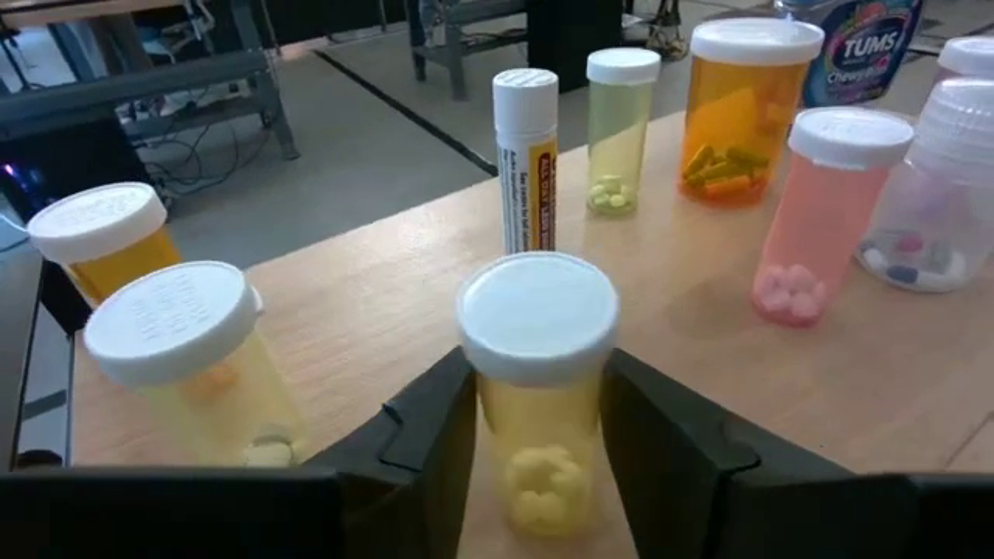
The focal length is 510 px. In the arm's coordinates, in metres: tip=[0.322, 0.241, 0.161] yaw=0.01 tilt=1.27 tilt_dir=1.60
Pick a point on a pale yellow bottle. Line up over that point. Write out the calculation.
Pale yellow bottle: pixel (535, 387)
Where the gripper would land: (546, 371)
Offset right in the image ≈ -0.003 m
Offset up in the image ≈ -0.021 m
Image right, in the arm's axes = (cos(yaw), sin(yaw)) = (cos(0.01), sin(0.01)) = (1.000, 0.010)
Image up, in the arm's axes = (-sin(yaw), cos(yaw)) = (-0.010, 1.000)
Move = offset right × image right + offset up × image up = -0.003 × (1.000, 0.010) + (-0.021) × (-0.010, 1.000) = (-0.003, -0.021) m
Target = tip + move = (0.322, 0.241) + (-0.003, -0.021) = (0.319, 0.220) m
Length of the move = √((-0.003)² + (-0.021)²) = 0.021 m
Lined up before moving (within 0.02 m)? 0.021 ≥ 0.02, so no
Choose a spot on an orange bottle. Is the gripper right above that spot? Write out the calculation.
Orange bottle: pixel (750, 101)
Where the gripper would land: (546, 371)
Offset right in the image ≈ 0.086 m
Offset up in the image ≈ 0.117 m
Image right, in the arm's axes = (cos(yaw), sin(yaw)) = (cos(0.01), sin(0.01)) = (1.000, 0.010)
Image up, in the arm's axes = (-sin(yaw), cos(yaw)) = (-0.010, 1.000)
Move = offset right × image right + offset up × image up = 0.086 × (1.000, 0.010) + 0.117 × (-0.010, 1.000) = (0.085, 0.118) m
Target = tip + move = (0.322, 0.241) + (0.085, 0.118) = (0.407, 0.359) m
Length of the move = √(0.085² + 0.118²) = 0.145 m
Lined up (within 0.02 m)? 0.145 ≥ 0.02, so no
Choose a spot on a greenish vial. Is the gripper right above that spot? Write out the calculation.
Greenish vial: pixel (623, 126)
Where the gripper would land: (546, 371)
Offset right in the image ≈ 0.039 m
Offset up in the image ≈ 0.120 m
Image right, in the arm's axes = (cos(yaw), sin(yaw)) = (cos(0.01), sin(0.01)) = (1.000, 0.010)
Image up, in the arm's axes = (-sin(yaw), cos(yaw)) = (-0.010, 1.000)
Move = offset right × image right + offset up × image up = 0.039 × (1.000, 0.010) + 0.120 × (-0.010, 1.000) = (0.038, 0.120) m
Target = tip + move = (0.322, 0.241) + (0.038, 0.120) = (0.360, 0.361) m
Length of the move = √(0.038² + 0.120²) = 0.126 m
Lined up (within 0.02 m)? 0.126 ≥ 0.02, so no
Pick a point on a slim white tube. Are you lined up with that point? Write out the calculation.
Slim white tube: pixel (525, 156)
Where the gripper would land: (546, 371)
Offset right in the image ≈ -0.001 m
Offset up in the image ≈ 0.065 m
Image right, in the arm's axes = (cos(yaw), sin(yaw)) = (cos(0.01), sin(0.01)) = (1.000, 0.010)
Image up, in the arm's axes = (-sin(yaw), cos(yaw)) = (-0.010, 1.000)
Move = offset right × image right + offset up × image up = -0.001 × (1.000, 0.010) + 0.065 × (-0.010, 1.000) = (-0.002, 0.065) m
Target = tip + move = (0.322, 0.241) + (-0.002, 0.065) = (0.320, 0.306) m
Length of the move = √((-0.002)² + 0.065²) = 0.065 m
Lined up (within 0.02 m)? 0.065 ≥ 0.02, so no
